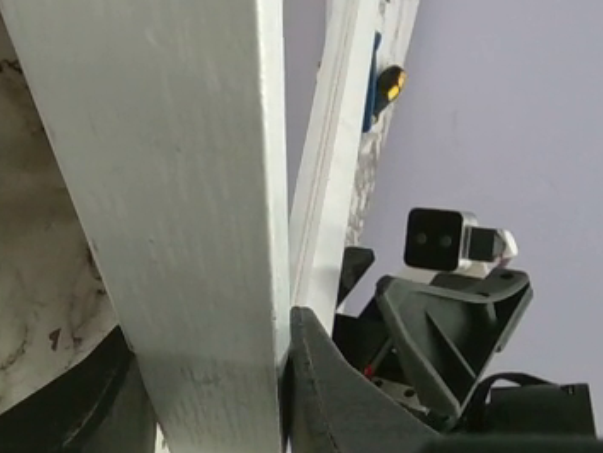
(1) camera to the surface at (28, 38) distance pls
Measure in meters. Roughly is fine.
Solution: The camera is 0.07 meters from the surface at (28, 38).
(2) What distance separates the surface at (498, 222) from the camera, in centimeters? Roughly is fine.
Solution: It's roughly 82 centimeters from the lens.
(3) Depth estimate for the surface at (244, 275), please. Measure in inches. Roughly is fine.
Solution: It's about 4 inches away.
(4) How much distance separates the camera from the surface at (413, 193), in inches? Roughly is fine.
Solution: 33 inches or so.
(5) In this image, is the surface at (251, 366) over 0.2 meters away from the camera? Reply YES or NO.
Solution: NO
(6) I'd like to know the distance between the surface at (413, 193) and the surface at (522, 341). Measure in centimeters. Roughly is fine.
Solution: Estimated: 22 centimeters.
